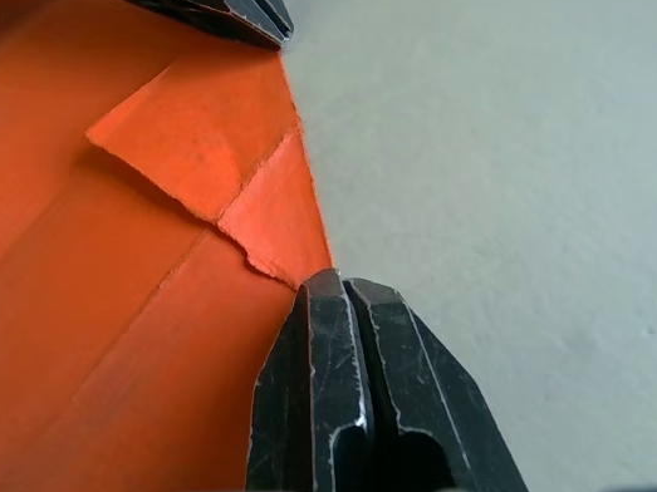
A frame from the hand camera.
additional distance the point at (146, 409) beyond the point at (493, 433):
3.2 centimeters.
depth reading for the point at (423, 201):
11.9 centimeters.
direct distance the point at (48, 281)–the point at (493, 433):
9.4 centimeters.
